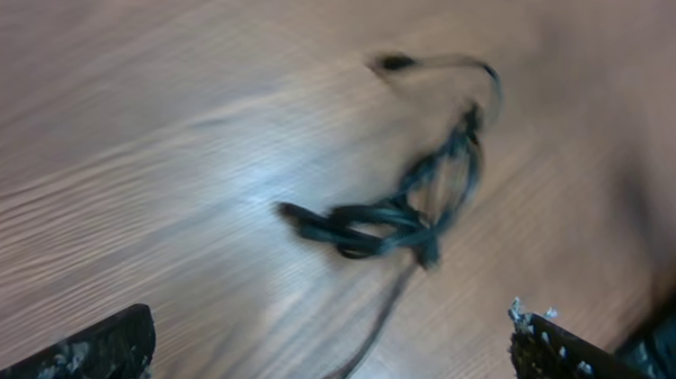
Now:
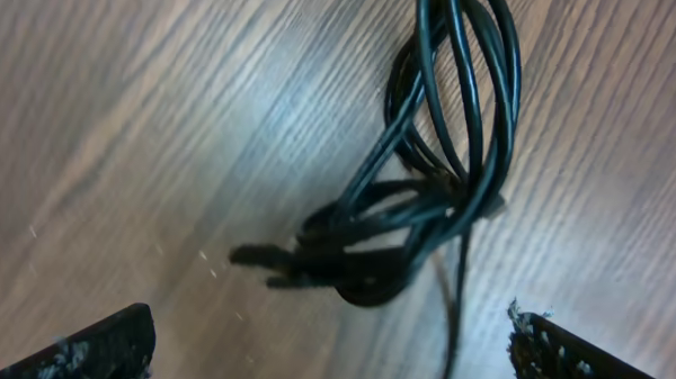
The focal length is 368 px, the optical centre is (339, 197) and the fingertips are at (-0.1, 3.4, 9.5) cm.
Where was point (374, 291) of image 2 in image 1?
[364, 251]
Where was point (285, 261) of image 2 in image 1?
[312, 221]
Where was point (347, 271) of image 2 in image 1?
[346, 235]
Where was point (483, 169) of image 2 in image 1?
[447, 217]
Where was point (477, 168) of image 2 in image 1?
[444, 215]
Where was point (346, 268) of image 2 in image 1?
[346, 234]
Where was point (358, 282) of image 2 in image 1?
[351, 244]
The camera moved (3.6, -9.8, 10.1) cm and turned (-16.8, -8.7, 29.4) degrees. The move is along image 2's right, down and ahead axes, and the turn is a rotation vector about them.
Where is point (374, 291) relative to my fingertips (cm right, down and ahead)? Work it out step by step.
In image 1: (364, 251)
Lens distortion: small
Corrected for the turn = (364, 251) rotated by (16.8, 8.7, -29.4) degrees = (416, 112)
Parallax in y = 112 - 291 = -179 px
Pixels from centre = 112 - 197 = -85 px
Depth = (focal length × move down - pixels from centre × move ahead) / parallax = (368 × (-9.8) - (-85) × 10.1) / (-179) = (-3606.4 - (-858.5)) / (-179) = -2747.9 / (-179) = 15.4 cm
Right of the camera = (x - centre x) × depth / focal length = (374 - 339) × 15.4 / 368 = 1.5 cm
Down from the camera = (y - centre y) × depth / focal length = (291 - 197) × 15.4 / 368 = 3.9 cm
From the fingertips = (right, down, depth) - fingertips = (1.5, 3.9, 15.4) - (-0.1, 3.4, 9.5) = (1.6, 0.5, 5.9) cm
Is that point where the fingertips would close? no
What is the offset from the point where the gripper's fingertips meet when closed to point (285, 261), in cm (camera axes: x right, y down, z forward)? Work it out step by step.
In image 1: (312, 221)
Lens distortion: small
Corrected for the turn = (312, 221) rotated by (16.8, 8.7, -29.4) degrees = (354, 112)
Parallax in y = 112 - 261 = -149 px
Pixels from centre = 112 - 197 = -85 px
Depth = (focal length × move down - pixels from centre × move ahead) / parallax = (368 × (-9.8) - (-85) × 10.1) / (-149) = (-3606.4 - (-858.5)) / (-149) = -2747.9 / (-149) = 18.4 cm
Right of the camera = (x - centre x) × depth / focal length = (285 - 339) × 18.4 / 368 = -2.7 cm
Down from the camera = (y - centre y) × depth / focal length = (261 - 197) × 18.4 / 368 = 3.2 cm
From the fingertips = (right, down, depth) - fingertips = (-2.7, 3.2, 18.4) - (-0.1, 3.4, 9.5) = (-2.6, -0.2, 8.9) cm
Is that point where the fingertips would close? no
